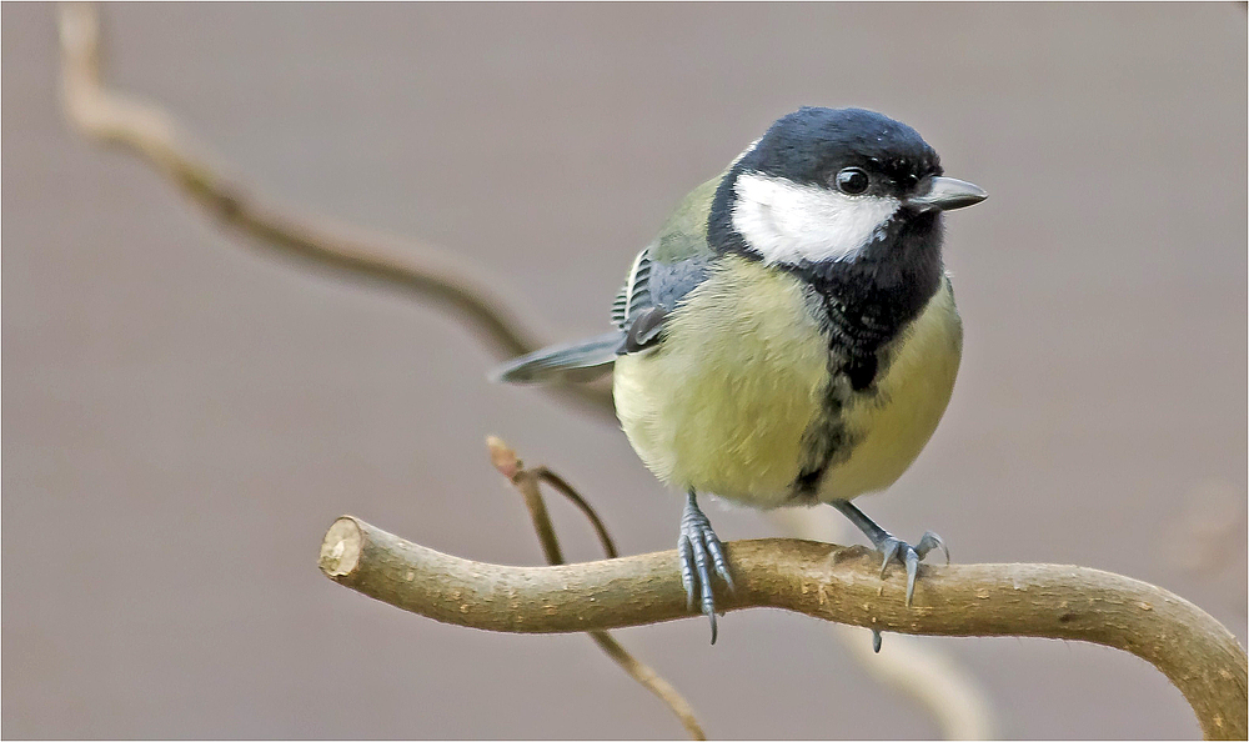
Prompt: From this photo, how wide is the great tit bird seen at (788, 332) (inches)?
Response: Around 1.8 in

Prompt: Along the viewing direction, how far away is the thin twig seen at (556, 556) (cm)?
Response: Around 21.9 cm

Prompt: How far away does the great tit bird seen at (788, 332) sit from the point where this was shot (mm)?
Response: Around 210 mm

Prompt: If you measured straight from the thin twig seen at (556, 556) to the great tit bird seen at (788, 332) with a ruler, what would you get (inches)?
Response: Around 1.7 in

